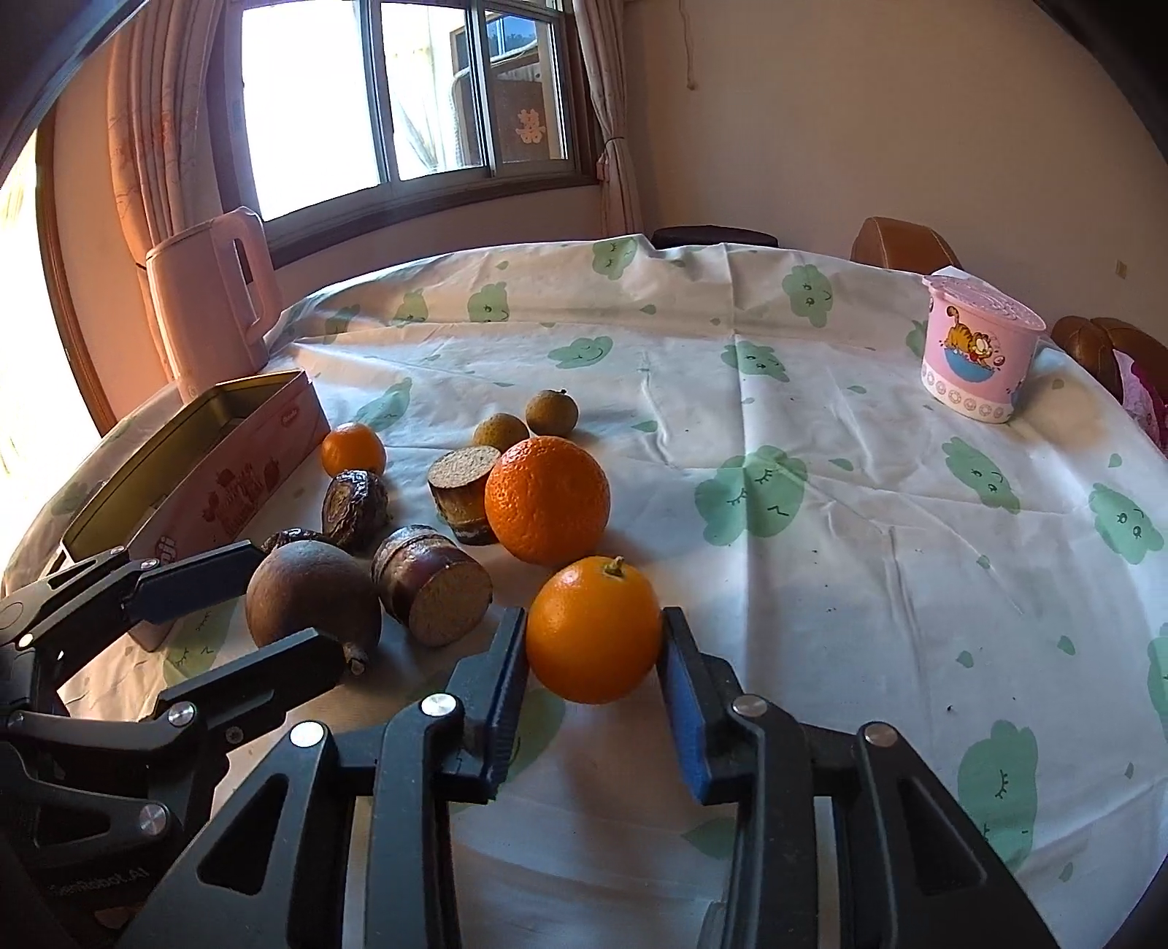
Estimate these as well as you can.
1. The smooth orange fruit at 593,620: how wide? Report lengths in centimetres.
3.3 cm or so.
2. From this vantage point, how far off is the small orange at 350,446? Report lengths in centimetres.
Roughly 20.3 cm from the viewpoint.
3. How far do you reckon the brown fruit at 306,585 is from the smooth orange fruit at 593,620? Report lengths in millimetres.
It's about 86 mm.
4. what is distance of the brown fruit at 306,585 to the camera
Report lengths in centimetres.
About 11.2 cm.
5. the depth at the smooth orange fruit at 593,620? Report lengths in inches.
Approximately 4.0 in.
